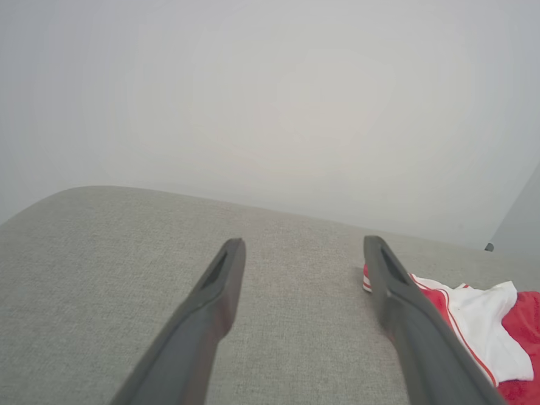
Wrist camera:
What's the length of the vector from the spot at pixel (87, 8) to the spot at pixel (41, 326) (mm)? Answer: 571
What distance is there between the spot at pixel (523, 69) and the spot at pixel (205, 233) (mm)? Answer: 687
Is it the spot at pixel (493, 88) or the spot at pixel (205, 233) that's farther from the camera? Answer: spot at pixel (493, 88)
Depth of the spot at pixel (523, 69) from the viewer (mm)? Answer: 541
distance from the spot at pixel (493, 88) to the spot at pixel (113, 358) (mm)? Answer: 757
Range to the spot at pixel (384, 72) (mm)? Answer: 574
